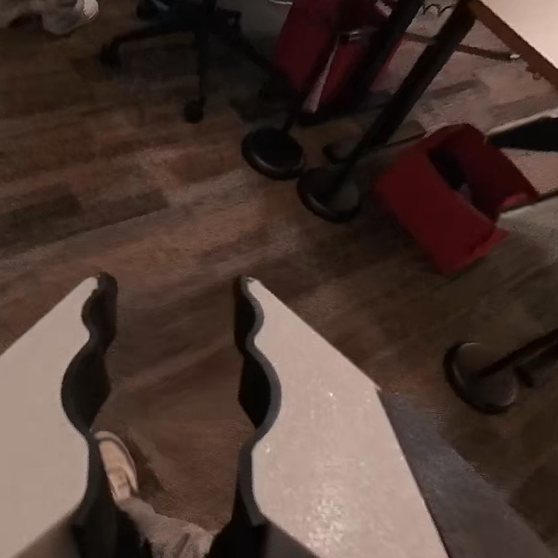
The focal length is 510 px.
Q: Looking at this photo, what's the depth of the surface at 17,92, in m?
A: Depth: 1.697 meters.
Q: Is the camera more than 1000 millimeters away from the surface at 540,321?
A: Yes
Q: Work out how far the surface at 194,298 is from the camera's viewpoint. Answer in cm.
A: About 150.6 centimeters from the camera.
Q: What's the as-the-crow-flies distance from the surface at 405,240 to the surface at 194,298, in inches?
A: Around 35.2 inches.
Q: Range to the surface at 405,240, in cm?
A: I'd say 204.2 centimeters.
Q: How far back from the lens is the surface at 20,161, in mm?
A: Close to 1532 millimeters.
